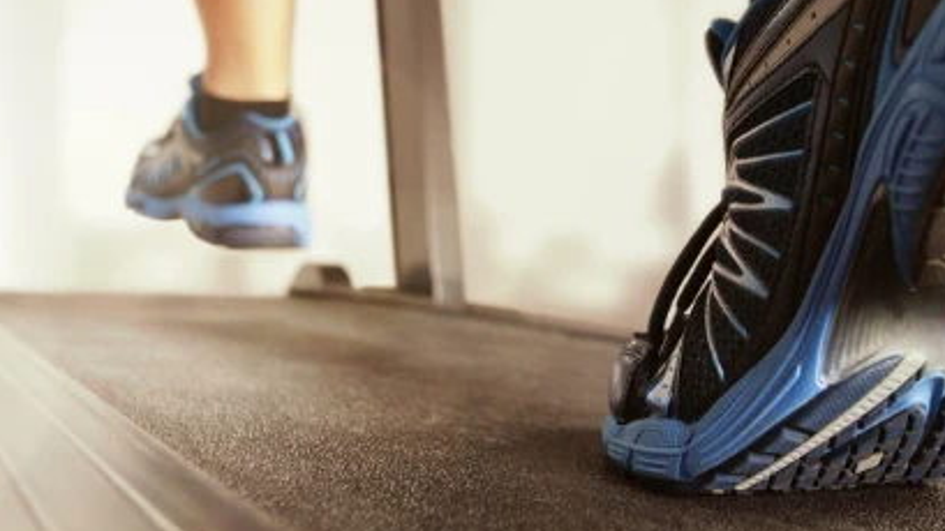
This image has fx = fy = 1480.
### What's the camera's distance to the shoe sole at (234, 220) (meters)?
1.574 m.

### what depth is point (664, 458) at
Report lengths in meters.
0.741 m.

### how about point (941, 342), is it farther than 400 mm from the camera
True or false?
True.

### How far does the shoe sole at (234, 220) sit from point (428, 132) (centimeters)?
71.7 cm.

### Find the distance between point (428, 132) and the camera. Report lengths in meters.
2.256 m.

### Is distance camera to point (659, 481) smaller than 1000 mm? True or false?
True.

